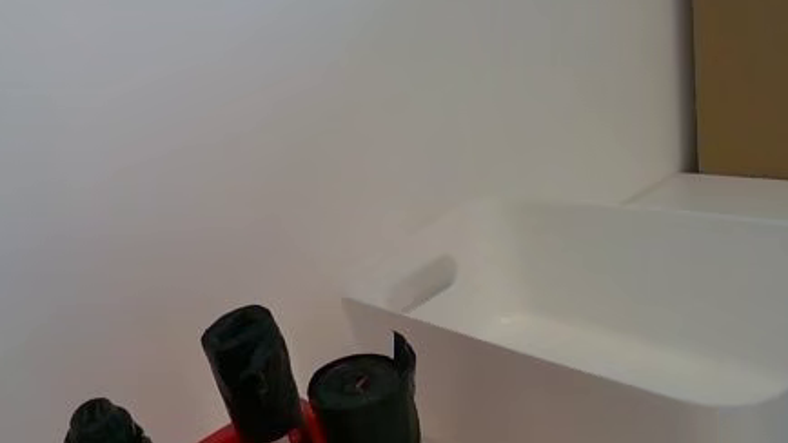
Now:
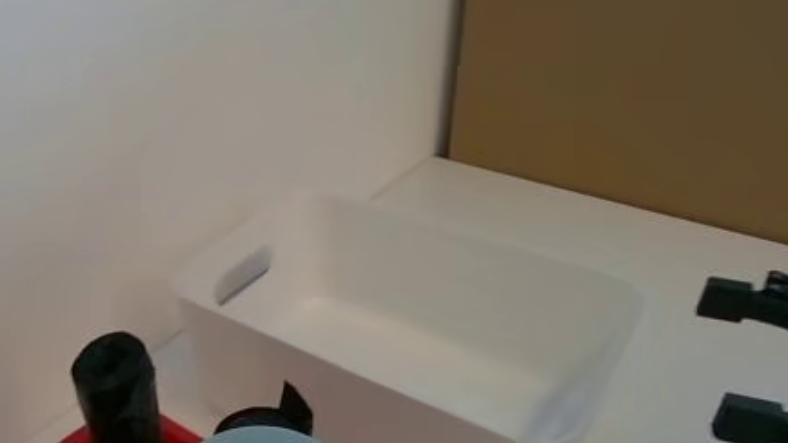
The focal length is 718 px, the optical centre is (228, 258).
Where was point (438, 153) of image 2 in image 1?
[685, 169]
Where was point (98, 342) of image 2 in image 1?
[231, 314]
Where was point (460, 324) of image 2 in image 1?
[684, 324]
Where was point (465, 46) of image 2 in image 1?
[698, 42]
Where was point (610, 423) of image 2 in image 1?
out of view
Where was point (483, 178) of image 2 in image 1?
[743, 186]
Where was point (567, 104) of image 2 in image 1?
out of view
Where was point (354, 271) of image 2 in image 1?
[553, 278]
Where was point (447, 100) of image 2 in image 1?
[688, 109]
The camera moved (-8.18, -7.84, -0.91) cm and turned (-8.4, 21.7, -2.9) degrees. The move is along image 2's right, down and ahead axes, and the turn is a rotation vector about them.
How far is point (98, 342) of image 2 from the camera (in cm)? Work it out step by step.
Same point in image 1: (231, 314)
Lens distortion: small
With the camera's turn undone = (231, 314) rotated by (8.4, -21.7, 2.9) degrees = (-55, 200)
Shift in x = -55 − 98 = -153 px
Pixels from centre = -55 − 228 = -283 px
Depth = (focal length × move right − pixels from centre × move ahead) ÷ shift = (718 × (-8.18) − (-283) × (-0.91)) ÷ (-153) = (-5873.24 − 257.53) ÷ (-153) = -6130.77 ÷ (-153) = 40.1 cm
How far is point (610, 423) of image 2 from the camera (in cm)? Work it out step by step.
Same point in image 1: out of view, so can't triangulate
Estimated depth ≈ 54.7 cm
